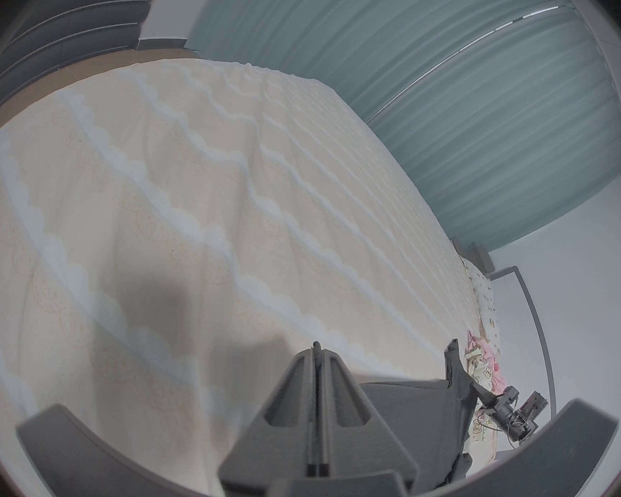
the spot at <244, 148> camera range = 185 millimetres.
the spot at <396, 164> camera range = 894 millimetres.
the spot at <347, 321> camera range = 173 millimetres.
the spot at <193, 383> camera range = 78 millimetres.
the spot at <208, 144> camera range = 157 millimetres.
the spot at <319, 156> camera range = 298 millimetres.
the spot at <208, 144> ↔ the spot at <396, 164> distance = 980 millimetres.
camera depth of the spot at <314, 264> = 179 millimetres.
